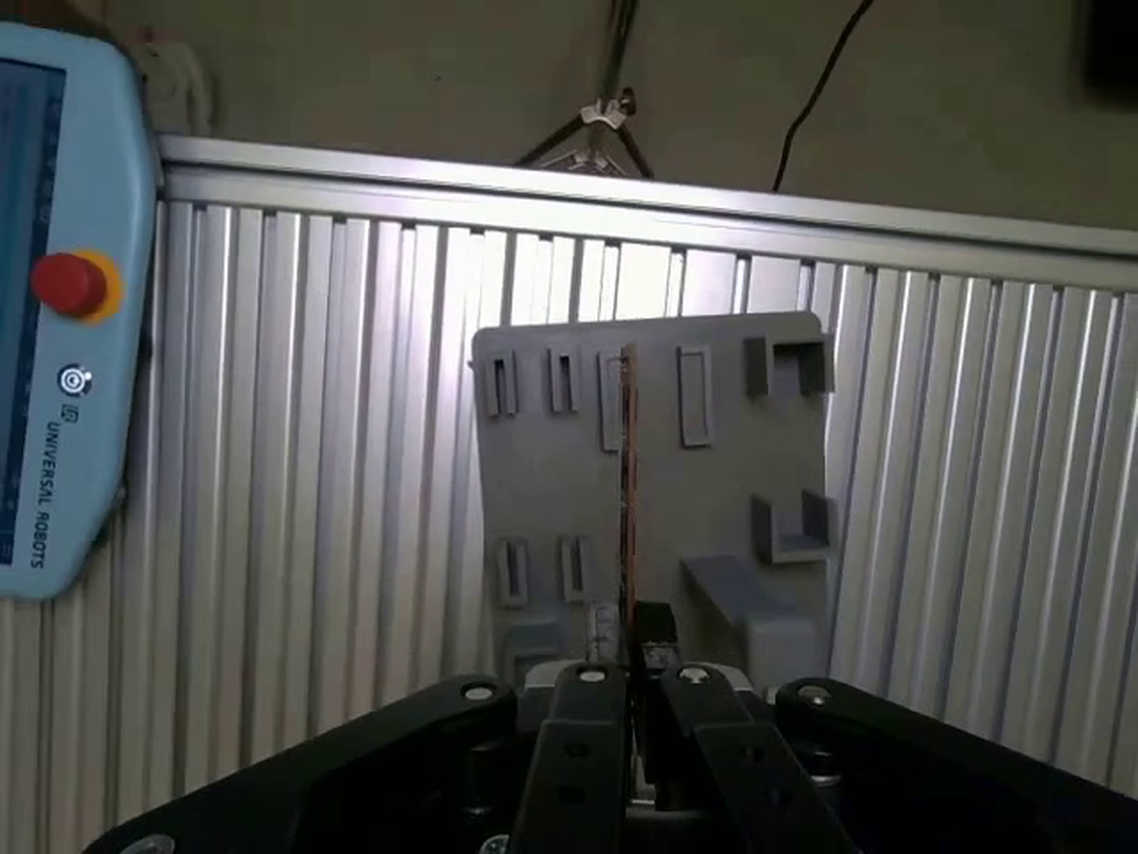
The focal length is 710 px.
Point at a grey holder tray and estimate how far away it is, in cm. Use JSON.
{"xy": [737, 523], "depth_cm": 42.3}
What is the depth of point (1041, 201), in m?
1.227
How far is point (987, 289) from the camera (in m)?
0.426
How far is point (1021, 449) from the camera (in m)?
0.436
